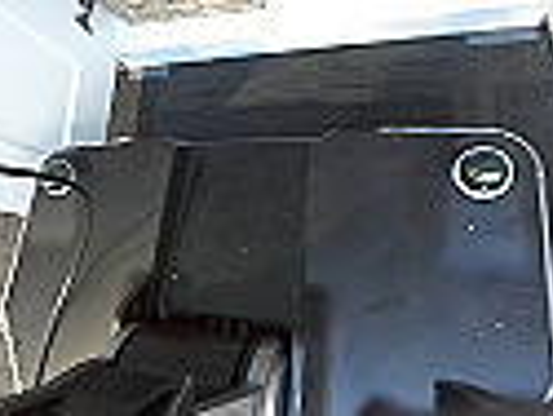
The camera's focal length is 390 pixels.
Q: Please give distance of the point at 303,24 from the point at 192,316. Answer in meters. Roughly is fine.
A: about 0.55m
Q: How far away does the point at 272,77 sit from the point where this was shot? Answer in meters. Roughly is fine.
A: about 0.77m
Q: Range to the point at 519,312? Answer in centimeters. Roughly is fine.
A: about 37cm
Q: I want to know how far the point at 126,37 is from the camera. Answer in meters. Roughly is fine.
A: about 0.78m
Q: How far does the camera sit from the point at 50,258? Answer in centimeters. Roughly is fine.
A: about 51cm
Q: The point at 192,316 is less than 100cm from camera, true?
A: yes
